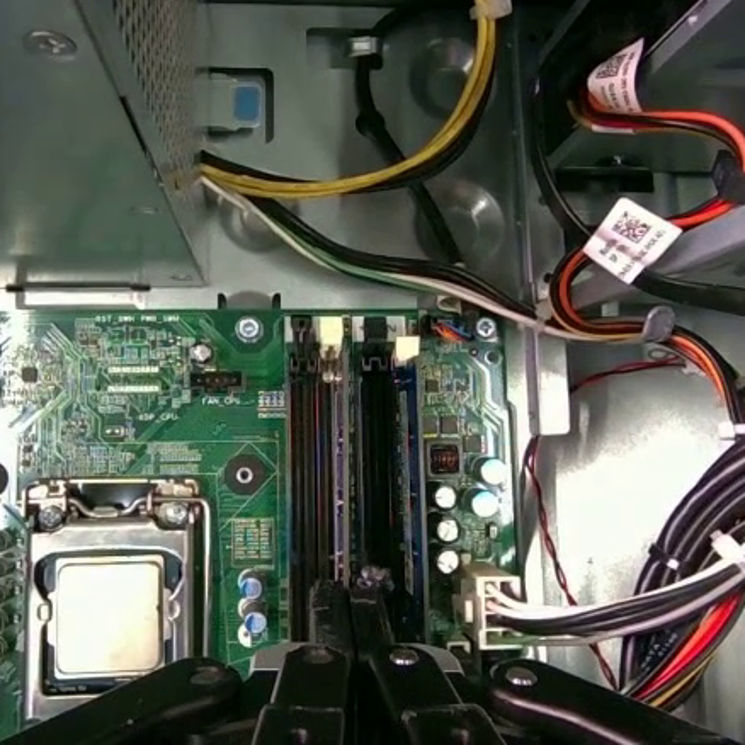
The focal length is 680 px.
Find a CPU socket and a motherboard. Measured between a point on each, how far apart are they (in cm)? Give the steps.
CPU socket: pixel (116, 604), depth ~ 18.8 cm
Motherboard: pixel (29, 507), depth ~ 19.1 cm
Difference in the image plane ~ 3.7 cm
Depth difference = 19.1 - 18.8 = 0.3 cm
Distance = sqrt(difference in the image plane**2 + depth difference**2) = sqrt(3.7**2 + 0.3**2) = 3.7 cm
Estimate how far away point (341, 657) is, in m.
0.10
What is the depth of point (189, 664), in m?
0.10
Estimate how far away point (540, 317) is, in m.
0.20
